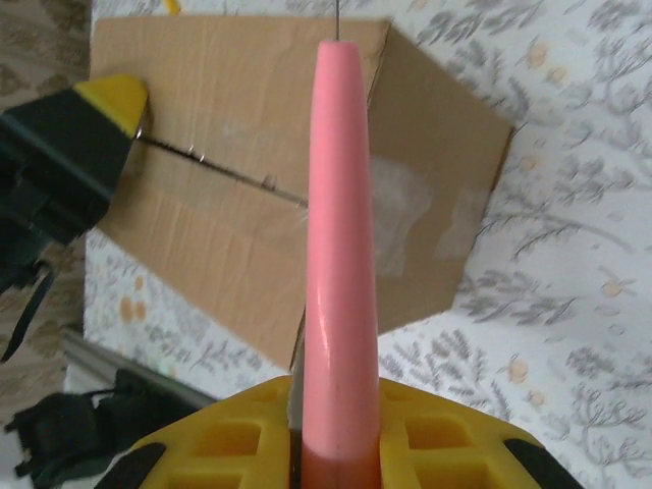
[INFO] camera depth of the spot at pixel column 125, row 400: 47.7 centimeters
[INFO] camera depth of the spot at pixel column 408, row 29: 30.4 centimeters
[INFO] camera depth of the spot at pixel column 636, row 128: 22.0 centimeters
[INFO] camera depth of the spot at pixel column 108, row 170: 21.1 centimeters
